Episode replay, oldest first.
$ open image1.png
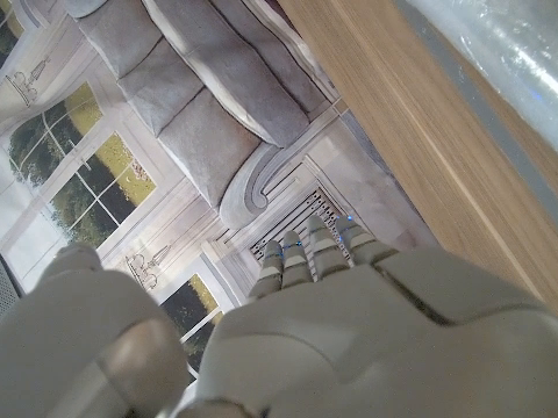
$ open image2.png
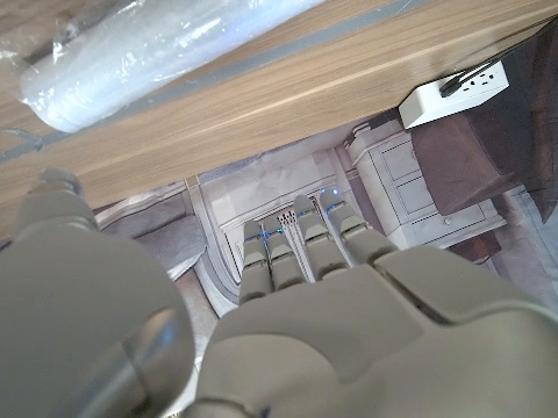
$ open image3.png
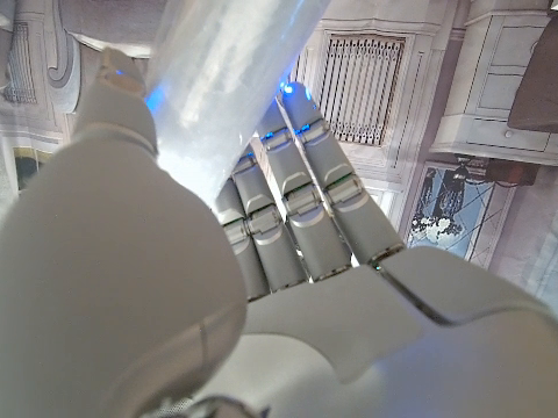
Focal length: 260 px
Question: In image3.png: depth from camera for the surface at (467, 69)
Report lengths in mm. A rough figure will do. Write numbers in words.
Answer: five hundred twenty-four millimetres

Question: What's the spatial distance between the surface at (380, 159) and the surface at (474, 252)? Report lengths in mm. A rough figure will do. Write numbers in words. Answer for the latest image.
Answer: two hundred sixty-six millimetres

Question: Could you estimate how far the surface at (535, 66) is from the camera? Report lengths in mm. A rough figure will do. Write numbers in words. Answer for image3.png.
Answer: five hundred ten millimetres

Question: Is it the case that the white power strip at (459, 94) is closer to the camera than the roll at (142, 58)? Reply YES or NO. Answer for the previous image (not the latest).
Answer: NO

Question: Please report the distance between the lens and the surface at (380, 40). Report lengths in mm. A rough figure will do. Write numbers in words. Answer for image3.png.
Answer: five hundred thirty millimetres

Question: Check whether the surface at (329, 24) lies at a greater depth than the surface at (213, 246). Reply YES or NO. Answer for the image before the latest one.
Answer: NO

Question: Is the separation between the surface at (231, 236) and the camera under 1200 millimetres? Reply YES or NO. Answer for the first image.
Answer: YES

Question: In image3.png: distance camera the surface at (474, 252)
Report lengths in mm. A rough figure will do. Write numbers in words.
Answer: five hundred eighty-two millimetres

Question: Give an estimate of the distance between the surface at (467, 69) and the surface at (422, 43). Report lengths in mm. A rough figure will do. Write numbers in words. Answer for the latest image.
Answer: ninety-three millimetres

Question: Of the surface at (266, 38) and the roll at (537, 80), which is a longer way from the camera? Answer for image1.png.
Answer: the surface at (266, 38)

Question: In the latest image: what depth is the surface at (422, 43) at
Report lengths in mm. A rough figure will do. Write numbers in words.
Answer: five hundred twenty-four millimetres

